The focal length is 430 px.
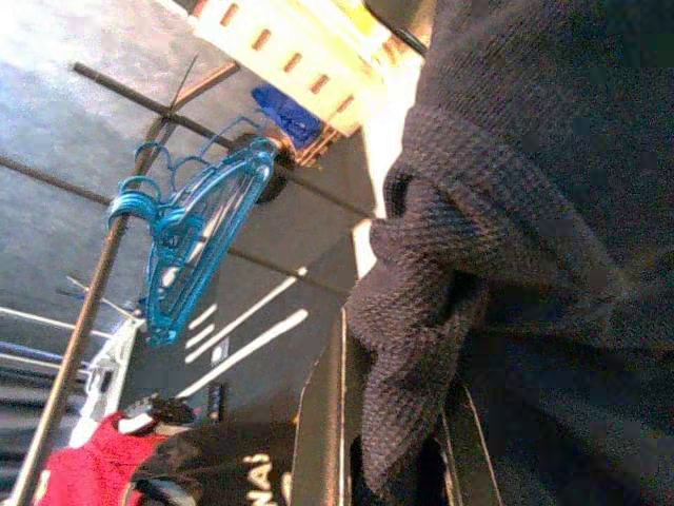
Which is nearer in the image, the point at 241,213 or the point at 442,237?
the point at 442,237

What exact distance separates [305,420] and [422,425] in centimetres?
1.8

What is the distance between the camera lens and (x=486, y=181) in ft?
0.205

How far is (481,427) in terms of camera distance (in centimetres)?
7.1

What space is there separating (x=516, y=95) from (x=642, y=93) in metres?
0.020

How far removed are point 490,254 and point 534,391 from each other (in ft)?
0.140

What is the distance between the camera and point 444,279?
0.061 m

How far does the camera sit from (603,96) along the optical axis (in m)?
0.067

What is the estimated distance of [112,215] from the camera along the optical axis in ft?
2.121

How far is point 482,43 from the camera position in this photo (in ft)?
0.219

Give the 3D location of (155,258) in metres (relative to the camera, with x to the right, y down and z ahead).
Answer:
(-0.298, 0.015, 0.708)

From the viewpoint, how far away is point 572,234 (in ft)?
0.206

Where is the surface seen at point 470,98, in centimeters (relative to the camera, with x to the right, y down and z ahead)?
(2.0, -2.3, 6.7)

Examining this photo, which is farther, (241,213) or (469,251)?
(241,213)

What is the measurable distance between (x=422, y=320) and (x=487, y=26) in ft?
0.150

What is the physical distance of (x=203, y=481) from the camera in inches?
22.58

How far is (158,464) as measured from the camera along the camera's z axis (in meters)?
0.580

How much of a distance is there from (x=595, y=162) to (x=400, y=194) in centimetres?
3.2

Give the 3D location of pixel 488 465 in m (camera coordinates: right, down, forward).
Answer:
(0.021, 0.031, 0.061)

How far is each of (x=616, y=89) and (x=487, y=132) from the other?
22mm
